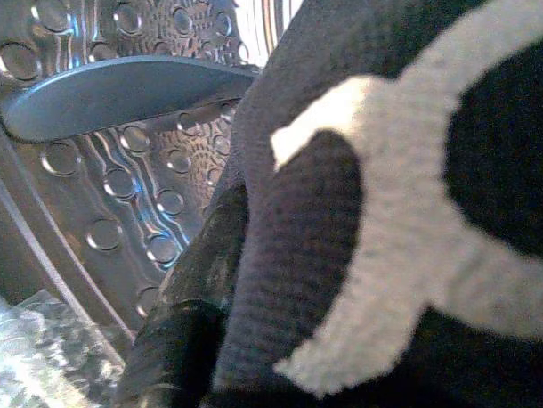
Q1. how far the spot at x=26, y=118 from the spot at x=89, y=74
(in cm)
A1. approx. 5 cm

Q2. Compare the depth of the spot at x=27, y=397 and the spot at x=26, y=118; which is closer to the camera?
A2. the spot at x=27, y=397

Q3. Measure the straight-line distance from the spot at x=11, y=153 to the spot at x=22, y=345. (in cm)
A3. approx. 13 cm

